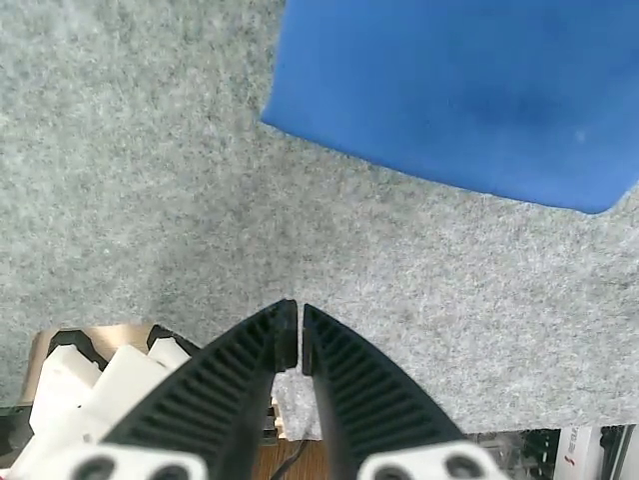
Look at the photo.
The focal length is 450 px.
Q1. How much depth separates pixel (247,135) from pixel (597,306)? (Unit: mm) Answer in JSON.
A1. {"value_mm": 37}

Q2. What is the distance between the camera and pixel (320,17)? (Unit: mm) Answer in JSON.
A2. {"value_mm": 157}

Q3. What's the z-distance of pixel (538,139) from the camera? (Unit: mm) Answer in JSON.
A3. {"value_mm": 169}

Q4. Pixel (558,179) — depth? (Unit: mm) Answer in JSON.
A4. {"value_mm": 172}

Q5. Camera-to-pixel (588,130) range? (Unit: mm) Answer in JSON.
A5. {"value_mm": 167}

